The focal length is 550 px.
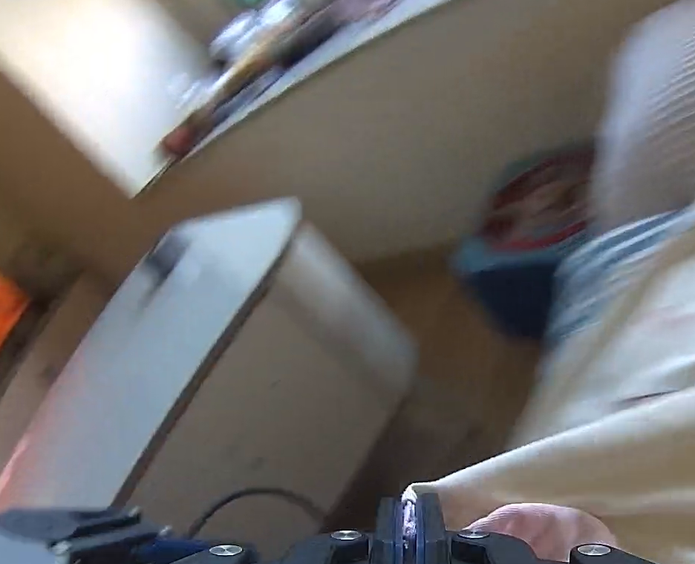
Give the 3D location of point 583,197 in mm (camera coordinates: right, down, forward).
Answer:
(304, -118, 669)

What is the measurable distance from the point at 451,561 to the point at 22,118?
5.594ft

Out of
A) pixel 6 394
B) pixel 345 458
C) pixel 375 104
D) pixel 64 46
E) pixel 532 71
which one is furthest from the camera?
pixel 6 394

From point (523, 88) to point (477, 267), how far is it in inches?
11.37

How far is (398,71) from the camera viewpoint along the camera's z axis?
82.8 cm

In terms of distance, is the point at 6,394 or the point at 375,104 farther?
the point at 6,394

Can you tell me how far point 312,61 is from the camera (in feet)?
3.212

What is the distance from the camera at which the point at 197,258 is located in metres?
0.768

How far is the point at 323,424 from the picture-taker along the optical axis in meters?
0.604

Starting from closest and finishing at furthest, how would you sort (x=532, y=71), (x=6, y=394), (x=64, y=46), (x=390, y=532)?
(x=390, y=532) < (x=532, y=71) < (x=64, y=46) < (x=6, y=394)

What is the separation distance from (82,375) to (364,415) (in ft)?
1.611

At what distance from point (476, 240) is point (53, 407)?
2.426 feet

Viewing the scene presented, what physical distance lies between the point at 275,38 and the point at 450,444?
3.175 ft

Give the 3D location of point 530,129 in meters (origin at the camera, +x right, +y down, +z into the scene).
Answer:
(0.276, -0.244, 0.803)

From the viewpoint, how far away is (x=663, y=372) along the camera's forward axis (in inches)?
8.68

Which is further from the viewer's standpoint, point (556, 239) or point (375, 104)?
point (375, 104)

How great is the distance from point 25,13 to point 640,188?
159.1cm

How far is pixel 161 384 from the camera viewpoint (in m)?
0.552

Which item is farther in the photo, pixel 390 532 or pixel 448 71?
pixel 448 71

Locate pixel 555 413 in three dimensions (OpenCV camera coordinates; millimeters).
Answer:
(108, 68, 268)

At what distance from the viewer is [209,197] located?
132.8 centimetres

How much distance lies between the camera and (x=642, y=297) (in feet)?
0.854

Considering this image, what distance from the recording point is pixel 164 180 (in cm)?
134.4
